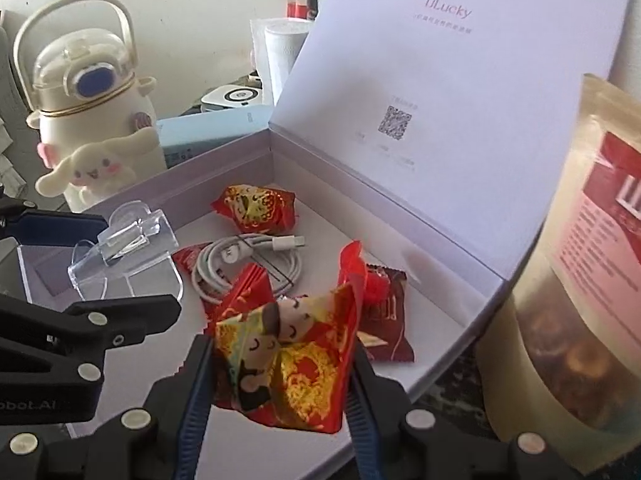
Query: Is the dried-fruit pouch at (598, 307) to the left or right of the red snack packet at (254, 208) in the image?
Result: right
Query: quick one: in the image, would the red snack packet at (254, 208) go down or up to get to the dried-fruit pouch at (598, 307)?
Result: down
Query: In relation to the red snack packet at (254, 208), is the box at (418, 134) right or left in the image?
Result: right
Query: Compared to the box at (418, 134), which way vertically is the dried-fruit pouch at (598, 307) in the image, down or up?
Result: down
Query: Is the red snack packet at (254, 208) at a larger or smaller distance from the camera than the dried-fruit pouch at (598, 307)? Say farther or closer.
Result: farther
